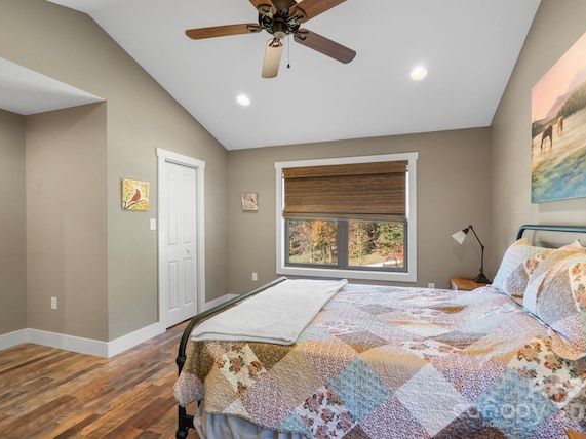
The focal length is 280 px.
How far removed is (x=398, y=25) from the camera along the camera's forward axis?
2356 millimetres

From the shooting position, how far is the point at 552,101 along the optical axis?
178 cm

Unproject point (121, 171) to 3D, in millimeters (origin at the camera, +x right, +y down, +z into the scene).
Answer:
(-1725, -484, 2965)

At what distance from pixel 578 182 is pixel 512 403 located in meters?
1.31

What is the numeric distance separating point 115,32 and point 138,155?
117cm

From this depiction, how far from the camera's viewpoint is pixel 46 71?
239 centimetres

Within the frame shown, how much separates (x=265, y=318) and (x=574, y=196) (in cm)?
195

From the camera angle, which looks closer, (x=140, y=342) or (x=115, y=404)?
(x=115, y=404)

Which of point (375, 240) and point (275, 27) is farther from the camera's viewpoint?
point (375, 240)

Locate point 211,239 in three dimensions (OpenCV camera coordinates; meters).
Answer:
(-1.19, 0.30, 4.28)

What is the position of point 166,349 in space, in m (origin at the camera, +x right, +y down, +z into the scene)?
(-1.28, 1.33, 2.98)

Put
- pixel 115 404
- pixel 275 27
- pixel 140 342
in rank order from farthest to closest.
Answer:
1. pixel 140 342
2. pixel 115 404
3. pixel 275 27

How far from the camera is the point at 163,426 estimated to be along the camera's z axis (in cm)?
186

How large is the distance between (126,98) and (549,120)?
3676mm

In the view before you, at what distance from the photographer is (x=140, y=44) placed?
2.93m

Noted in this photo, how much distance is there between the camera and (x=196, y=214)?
13.3 feet

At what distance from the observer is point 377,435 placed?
118cm

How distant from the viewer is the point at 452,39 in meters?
2.40

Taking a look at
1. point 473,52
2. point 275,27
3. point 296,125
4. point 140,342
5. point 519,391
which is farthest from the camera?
point 296,125

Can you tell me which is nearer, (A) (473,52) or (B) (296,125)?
(A) (473,52)

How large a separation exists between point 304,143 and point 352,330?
3.12 meters

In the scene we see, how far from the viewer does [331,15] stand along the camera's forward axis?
2340 millimetres

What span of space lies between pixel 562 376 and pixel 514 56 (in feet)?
8.83
